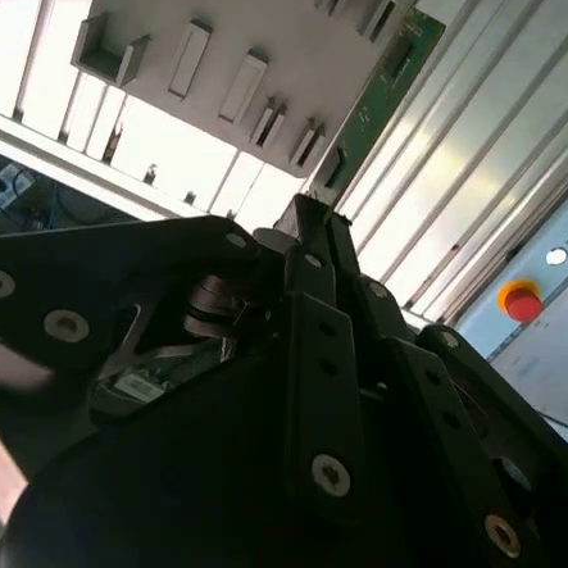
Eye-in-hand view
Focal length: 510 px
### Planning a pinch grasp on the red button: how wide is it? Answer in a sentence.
It's about 0.030 m across.

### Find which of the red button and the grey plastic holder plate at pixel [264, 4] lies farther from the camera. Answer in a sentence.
I'd go with the red button.

